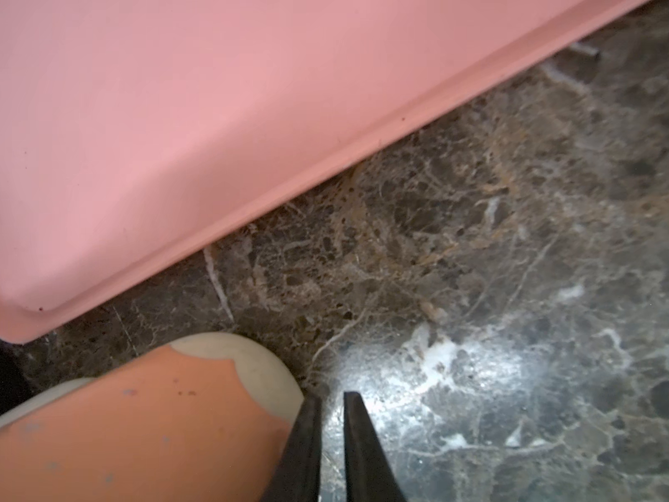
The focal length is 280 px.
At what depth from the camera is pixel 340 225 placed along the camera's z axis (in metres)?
0.120

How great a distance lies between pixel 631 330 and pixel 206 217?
0.174m

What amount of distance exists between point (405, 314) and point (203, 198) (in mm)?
103

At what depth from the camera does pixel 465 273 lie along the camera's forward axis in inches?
4.41

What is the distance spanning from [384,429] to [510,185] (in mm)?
110

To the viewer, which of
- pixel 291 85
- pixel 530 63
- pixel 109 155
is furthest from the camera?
pixel 109 155

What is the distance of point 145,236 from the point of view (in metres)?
0.139

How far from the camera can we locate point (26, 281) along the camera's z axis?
16.2 cm

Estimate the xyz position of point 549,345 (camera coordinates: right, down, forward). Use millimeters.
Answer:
(83, 34, 109)

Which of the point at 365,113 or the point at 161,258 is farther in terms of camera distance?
the point at 161,258

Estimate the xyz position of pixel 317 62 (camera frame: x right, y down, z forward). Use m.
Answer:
(-0.007, -0.070, 0.111)

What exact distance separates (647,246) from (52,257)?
27.2 centimetres

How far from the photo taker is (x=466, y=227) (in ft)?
0.360

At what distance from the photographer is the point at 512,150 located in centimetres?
10.3

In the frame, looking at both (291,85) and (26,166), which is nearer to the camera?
(291,85)

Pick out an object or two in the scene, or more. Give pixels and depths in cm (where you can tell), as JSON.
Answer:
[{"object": "orange mug wall", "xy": [128, 426]}, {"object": "pink tray", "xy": [149, 129], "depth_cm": 13.1}]

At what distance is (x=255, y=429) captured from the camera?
0.089 metres

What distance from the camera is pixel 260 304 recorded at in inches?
5.27
